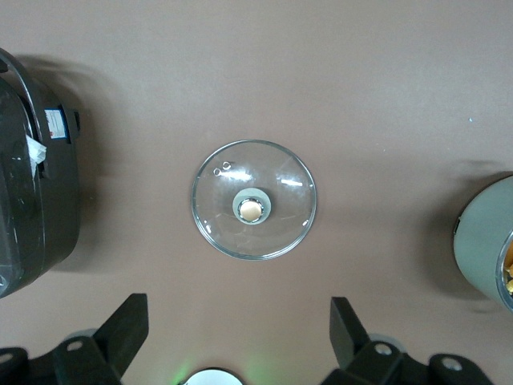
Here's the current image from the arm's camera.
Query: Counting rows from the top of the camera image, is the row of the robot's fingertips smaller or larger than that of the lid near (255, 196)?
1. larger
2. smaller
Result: 1
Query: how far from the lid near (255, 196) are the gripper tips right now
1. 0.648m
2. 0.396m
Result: 2
